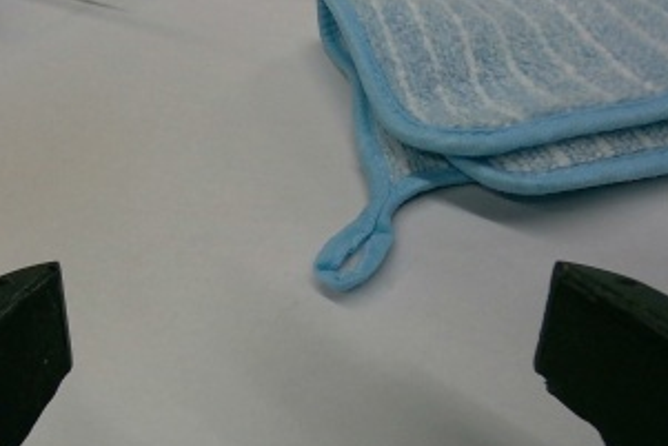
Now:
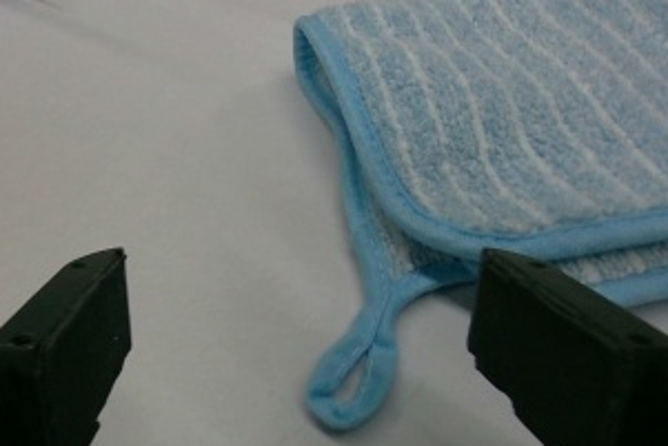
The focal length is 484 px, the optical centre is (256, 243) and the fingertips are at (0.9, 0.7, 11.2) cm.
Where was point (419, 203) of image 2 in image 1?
[412, 116]
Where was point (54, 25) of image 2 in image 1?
[121, 25]
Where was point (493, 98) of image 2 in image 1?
[484, 31]
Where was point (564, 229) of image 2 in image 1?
[535, 122]
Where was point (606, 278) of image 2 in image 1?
[576, 162]
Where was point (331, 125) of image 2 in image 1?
[346, 72]
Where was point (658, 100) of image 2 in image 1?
[639, 20]
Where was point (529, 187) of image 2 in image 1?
[511, 98]
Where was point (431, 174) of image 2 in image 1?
[425, 94]
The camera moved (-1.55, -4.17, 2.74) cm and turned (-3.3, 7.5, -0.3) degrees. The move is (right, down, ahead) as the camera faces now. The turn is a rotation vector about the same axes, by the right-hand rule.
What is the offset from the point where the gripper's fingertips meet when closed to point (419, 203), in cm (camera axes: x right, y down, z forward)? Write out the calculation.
In image 1: (412, 116)
Lens distortion: small
Corrected for the turn = (412, 116) rotated by (3.3, -7.5, 0.3) degrees = (347, 91)
Disparity in y = 91 − 203 = -112 px
Pixels from centre = 91 − 243 = -152 px
Depth = (focal length × move down − pixels from centre × move ahead) / disparity = (484 × (-4.17) − (-152) × 2.74) / (-112) = (-2018.28 − (-416.48)) / (-112) = -1601.8 / (-112) = 14.3 cm
Right of the camera = (x − centre x) × depth / focal length = (419 − 256) × 14.3 / 484 = 4.8 cm
Down from the camera = (y − centre y) × depth / focal length = (203 − 243) × 14.3 / 484 = -1.2 cm
From the fingertips = (right, down, depth) − fingertips = (4.8, -1.2, 14.3) − (0.9, 0.7, 11.2) = (3.9, -1.9, 3.1) cm
Is that point where the fingertips would close? no
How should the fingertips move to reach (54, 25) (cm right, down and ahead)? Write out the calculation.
In image 1: (121, 25)
Lens distortion: small
Corrected for the turn = (121, 25) rotated by (3.3, -7.5, 0.3) degrees = (46, -22)
Disparity in y = -22 − 25 = -47 px
Pixels from centre = -22 − 243 = -265 px
Depth = (focal length × move down − pixels from centre × move ahead) / disparity = (484 × (-4.17) − (-265) × 2.74) / (-47) = (-2018.28 − (-726.1)) / (-47) = -1292.18 / (-47) = 27.5 cm
Right of the camera ≈ -11.5 cm
Down from the camera ≈ -12.5 cm
From the fingertips = (right, down, depth) − fingertips = (-11.5, -12.5, 27.5) − (0.9, 0.7, 11.2) = (-12.4, -13.2, 16.3) cm
Is that point where the fingertips would close? no
